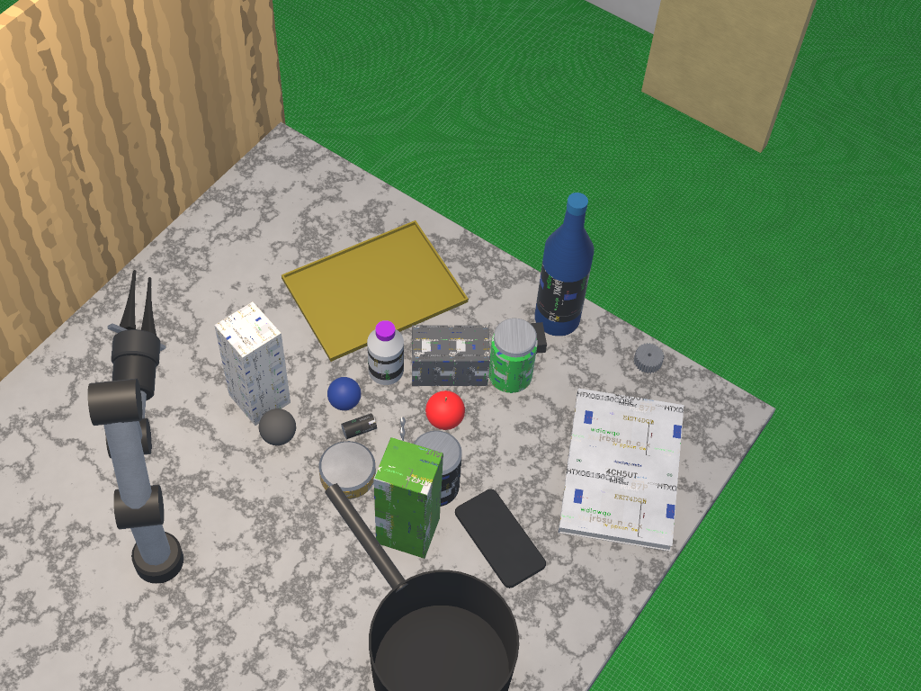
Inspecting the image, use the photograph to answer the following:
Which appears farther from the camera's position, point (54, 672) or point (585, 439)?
point (585, 439)

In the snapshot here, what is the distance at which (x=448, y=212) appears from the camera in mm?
3349

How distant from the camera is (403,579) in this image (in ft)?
5.893

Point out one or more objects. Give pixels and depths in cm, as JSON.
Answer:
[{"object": "jar", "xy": [513, 355], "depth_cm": 200.6}]

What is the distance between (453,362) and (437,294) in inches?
7.50

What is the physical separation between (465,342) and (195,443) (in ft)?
1.454

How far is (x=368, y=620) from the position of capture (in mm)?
1881

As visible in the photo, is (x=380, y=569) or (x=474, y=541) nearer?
(x=380, y=569)

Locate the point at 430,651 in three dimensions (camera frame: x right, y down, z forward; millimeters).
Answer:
(-42, 430, 1855)

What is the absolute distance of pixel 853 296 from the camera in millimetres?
3253

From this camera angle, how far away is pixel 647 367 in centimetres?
211.5

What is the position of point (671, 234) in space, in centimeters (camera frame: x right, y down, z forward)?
(53.3, -28.1, 333.8)

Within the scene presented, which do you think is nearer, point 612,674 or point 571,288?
point 571,288

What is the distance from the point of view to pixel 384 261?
222.7cm

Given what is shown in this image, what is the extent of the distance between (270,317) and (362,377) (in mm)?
191

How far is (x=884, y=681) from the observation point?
8.910 ft

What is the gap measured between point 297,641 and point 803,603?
135.1 cm

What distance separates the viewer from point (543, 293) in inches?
82.33
